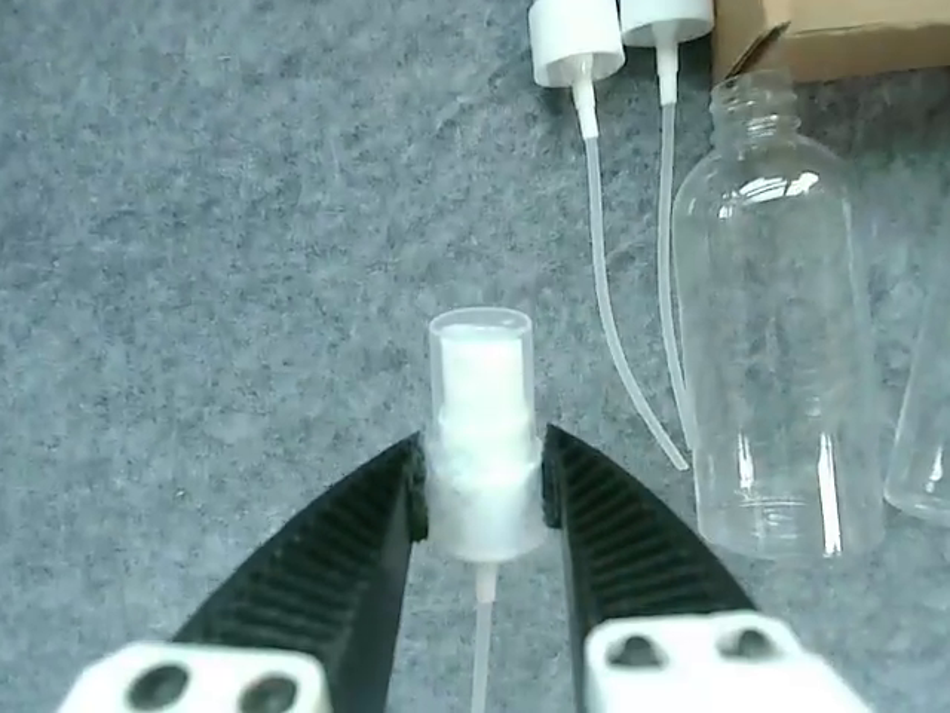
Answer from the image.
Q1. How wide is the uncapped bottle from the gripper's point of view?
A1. 49 millimeters

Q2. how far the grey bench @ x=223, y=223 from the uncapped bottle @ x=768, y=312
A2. 153 millimeters

